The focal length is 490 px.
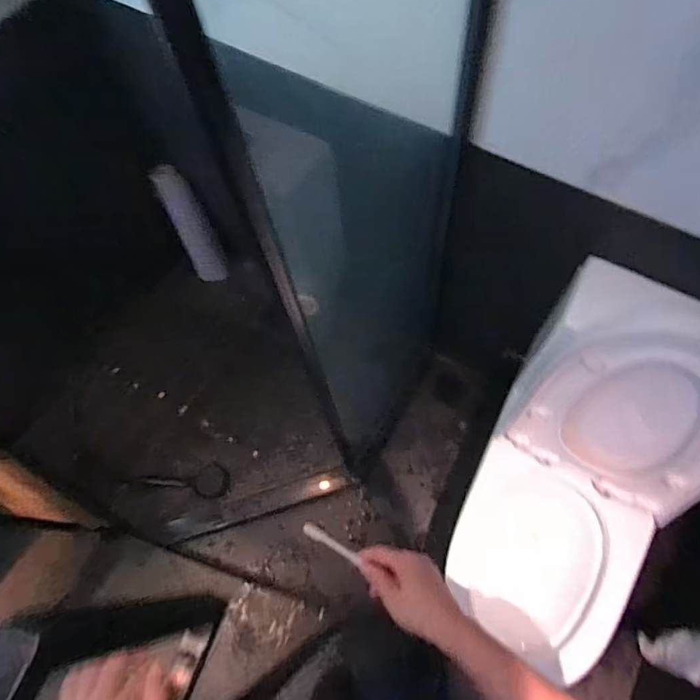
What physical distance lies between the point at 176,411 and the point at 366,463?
64.3 centimetres

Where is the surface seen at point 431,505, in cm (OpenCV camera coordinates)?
(25.5, 48.0, 152.1)

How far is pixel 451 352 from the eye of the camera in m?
1.56

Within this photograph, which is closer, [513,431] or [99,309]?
[513,431]

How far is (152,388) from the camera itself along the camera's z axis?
165.8cm

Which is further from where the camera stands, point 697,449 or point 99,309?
point 99,309

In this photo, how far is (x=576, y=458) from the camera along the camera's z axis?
1006mm

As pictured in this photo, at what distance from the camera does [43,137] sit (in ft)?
4.32

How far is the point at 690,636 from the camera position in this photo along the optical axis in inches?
37.81

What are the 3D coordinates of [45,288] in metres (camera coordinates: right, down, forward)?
(-0.849, -0.175, 1.466)

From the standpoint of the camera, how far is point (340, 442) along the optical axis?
161.9cm

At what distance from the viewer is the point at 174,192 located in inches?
60.54

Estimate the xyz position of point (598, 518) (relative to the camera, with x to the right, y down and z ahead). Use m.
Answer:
(0.545, 0.369, 1.049)

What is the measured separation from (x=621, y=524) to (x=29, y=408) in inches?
61.67

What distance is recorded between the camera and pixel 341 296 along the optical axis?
5.208ft

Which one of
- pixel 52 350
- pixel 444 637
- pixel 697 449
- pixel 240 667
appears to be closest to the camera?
pixel 444 637

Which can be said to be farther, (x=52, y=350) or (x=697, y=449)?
(x=52, y=350)

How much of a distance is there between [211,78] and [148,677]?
538 millimetres

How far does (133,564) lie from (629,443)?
4.577 feet

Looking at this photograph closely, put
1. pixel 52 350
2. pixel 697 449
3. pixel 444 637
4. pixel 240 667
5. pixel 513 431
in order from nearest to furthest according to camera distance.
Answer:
pixel 444 637
pixel 697 449
pixel 513 431
pixel 240 667
pixel 52 350

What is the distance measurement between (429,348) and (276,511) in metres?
0.70

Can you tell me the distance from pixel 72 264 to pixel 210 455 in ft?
2.30

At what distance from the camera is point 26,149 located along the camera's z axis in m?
1.31
